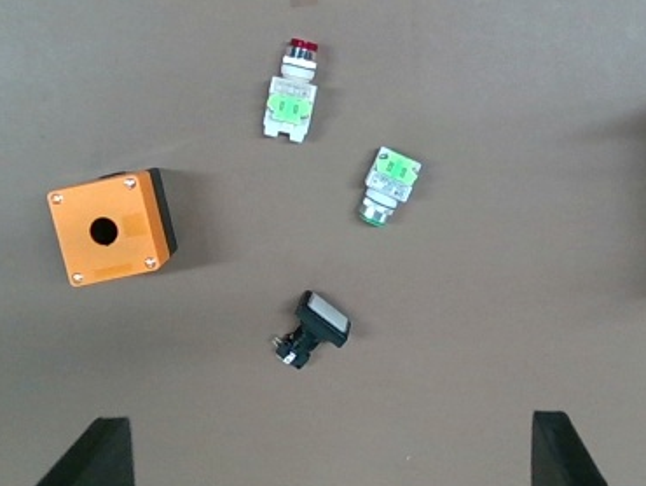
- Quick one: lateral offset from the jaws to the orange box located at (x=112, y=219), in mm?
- 196 mm to the left
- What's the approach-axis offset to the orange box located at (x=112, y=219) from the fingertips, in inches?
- 14.1 in
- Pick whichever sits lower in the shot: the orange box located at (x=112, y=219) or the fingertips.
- the fingertips
